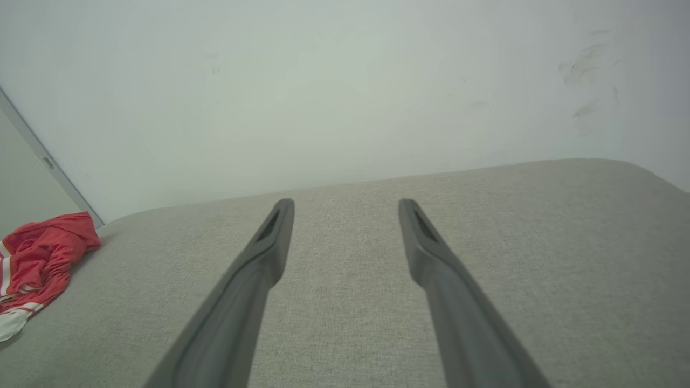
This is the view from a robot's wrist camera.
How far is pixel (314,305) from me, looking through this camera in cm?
26.8 cm
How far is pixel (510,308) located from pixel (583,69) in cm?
52.0 cm
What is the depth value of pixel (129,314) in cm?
31.5 cm
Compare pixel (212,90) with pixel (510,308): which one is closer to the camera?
pixel (510,308)
